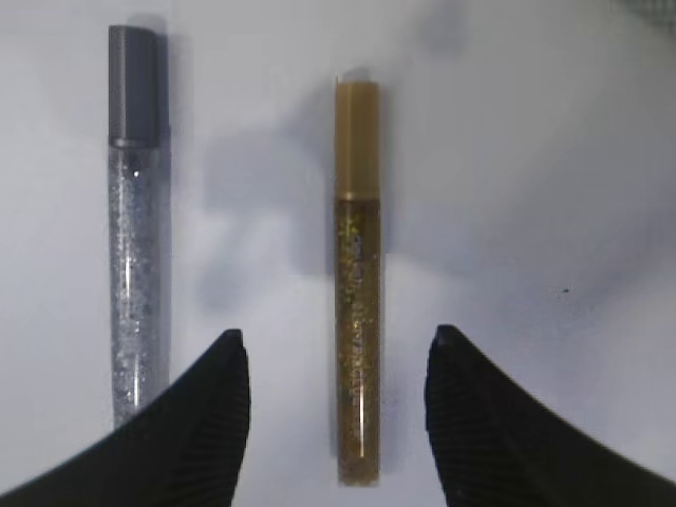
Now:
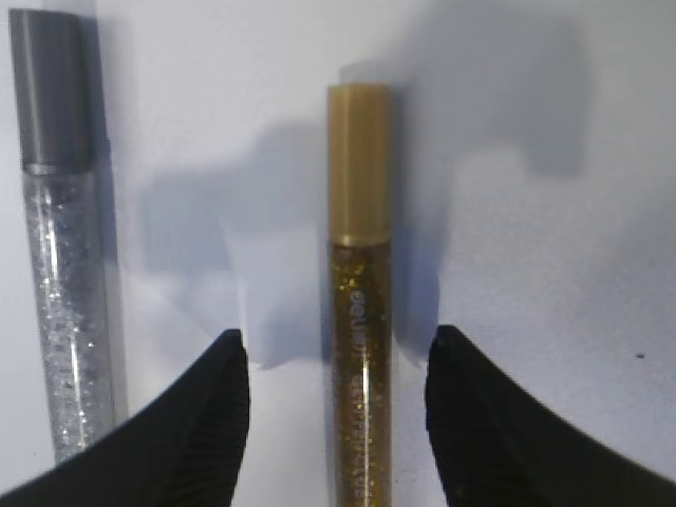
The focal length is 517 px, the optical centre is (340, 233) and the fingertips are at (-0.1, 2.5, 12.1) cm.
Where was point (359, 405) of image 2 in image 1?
[356, 325]
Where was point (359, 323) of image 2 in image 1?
[357, 260]
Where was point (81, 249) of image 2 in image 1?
[148, 207]
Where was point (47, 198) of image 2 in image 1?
[126, 165]
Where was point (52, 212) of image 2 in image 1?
[129, 176]
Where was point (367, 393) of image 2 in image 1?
[362, 317]
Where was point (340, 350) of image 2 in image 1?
[341, 283]
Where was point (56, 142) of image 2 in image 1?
[135, 124]
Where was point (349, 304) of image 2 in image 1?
[349, 244]
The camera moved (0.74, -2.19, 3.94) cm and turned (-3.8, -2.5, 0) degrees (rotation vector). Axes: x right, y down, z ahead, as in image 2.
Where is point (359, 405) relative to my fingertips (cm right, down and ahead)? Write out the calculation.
In image 1: (356, 325)
Lens distortion: small
Corrected for the turn = (356, 325) rotated by (3.8, 2.5, 0) degrees = (378, 290)
Shift in y = 290 - 405 = -115 px
Pixels from centre = 290 - 233 = 57 px
Depth = (focal length * move down - pixels from centre * move ahead) / shift = (517 * (-2.19) - 57 * 3.94) / (-115) = (-1132.23 - 224.58) / (-115) = -1356.81 / (-115) = 11.8 cm
Right of the camera = (x - centre x) * depth / focal length = (359 - 340) * 11.8 / 517 = 0.4 cm
Down from the camera = (y - centre y) * depth / focal length = (405 - 233) * 11.8 / 517 = 3.9 cm
From the fingertips = (right, down, depth) - fingertips = (0.4, 3.9, 11.8) - (-0.1, 2.5, 12.1) = (0.5, 1.4, -0.3) cm
Would closing now pinch that exact spot? maybe
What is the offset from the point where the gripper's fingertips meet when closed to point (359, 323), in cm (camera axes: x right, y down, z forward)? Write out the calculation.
In image 1: (357, 260)
Lens distortion: small
Corrected for the turn = (357, 260) rotated by (3.8, 2.5, 0) degrees = (380, 226)
Shift in y = 226 - 323 = -97 px
Pixels from centre = 226 - 233 = -7 px
Depth = (focal length * move down - pixels from centre * move ahead) / shift = (517 * (-2.19) - (-7) * 3.94) / (-97) = (-1132.23 - (-27.58)) / (-97) = -1104.65 / (-97) = 11.4 cm
Right of the camera = (x - centre x) * depth / focal length = (359 - 340) * 11.4 / 517 = 0.4 cm
Down from the camera = (y - centre y) * depth / focal length = (323 - 233) * 11.4 / 517 = 2.0 cm
From the fingertips = (right, down, depth) - fingertips = (0.4, 2.0, 11.4) - (-0.1, 2.5, 12.1) = (0.5, -0.5, -0.7) cm
Would closing now pinch that exact spot? yes
